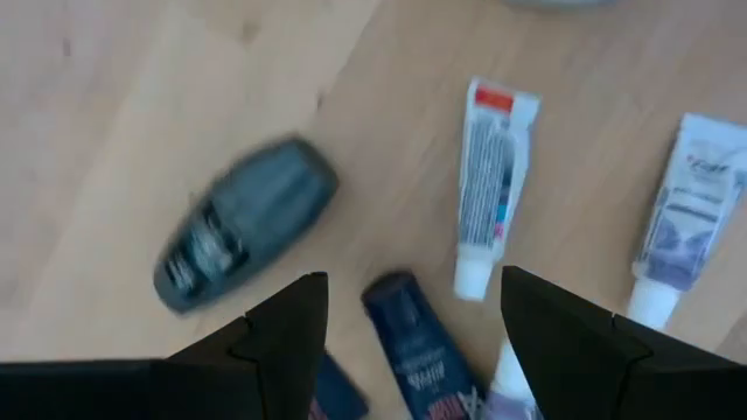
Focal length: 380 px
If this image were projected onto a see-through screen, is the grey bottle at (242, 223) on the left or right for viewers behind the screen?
right
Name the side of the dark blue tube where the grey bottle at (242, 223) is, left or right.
left
